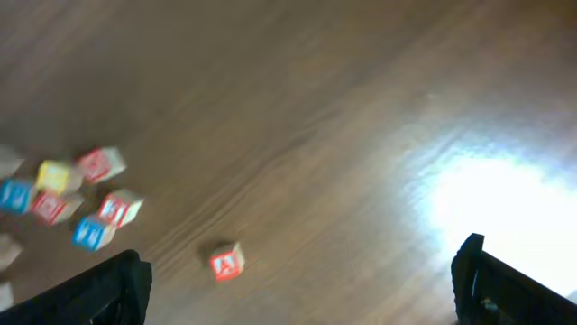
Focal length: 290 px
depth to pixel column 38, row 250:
37.7 cm
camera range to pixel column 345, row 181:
36.7 cm
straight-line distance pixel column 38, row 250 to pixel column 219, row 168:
26.2 cm
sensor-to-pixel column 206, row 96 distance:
36.2 cm
